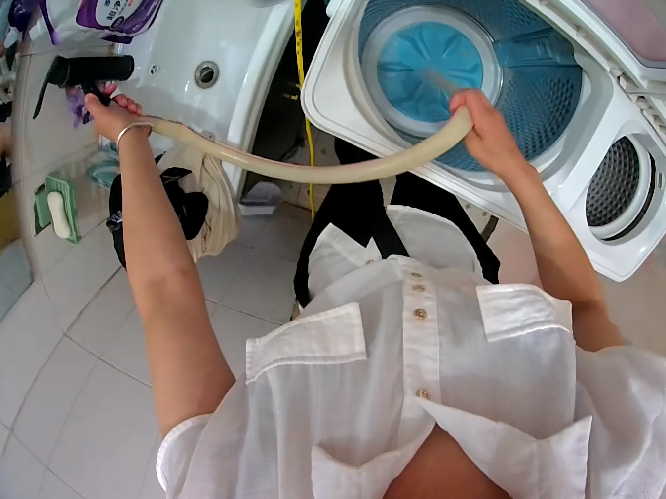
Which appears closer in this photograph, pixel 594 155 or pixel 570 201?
pixel 594 155

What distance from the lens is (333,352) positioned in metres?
0.218

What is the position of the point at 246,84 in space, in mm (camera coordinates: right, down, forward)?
(-150, -263, 425)

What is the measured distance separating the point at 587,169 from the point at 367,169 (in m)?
0.379

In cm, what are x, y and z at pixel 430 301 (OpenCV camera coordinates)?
(7.7, 4.2, 23.2)

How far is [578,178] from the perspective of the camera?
14.81 inches

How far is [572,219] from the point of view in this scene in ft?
1.407

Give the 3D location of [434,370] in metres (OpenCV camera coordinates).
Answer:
(0.069, 0.086, 0.192)

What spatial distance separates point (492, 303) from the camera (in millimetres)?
205

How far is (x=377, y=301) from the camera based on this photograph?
0.830 ft

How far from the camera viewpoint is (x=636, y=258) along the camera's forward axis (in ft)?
1.402

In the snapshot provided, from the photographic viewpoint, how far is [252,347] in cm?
26.5

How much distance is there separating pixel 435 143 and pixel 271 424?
0.346 meters

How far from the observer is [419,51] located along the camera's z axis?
0.725 metres

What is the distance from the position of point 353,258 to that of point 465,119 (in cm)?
23.6

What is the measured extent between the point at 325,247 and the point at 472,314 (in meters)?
0.268

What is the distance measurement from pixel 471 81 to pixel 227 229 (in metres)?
0.795

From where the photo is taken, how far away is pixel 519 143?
0.557 metres

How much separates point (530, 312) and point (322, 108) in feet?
1.158
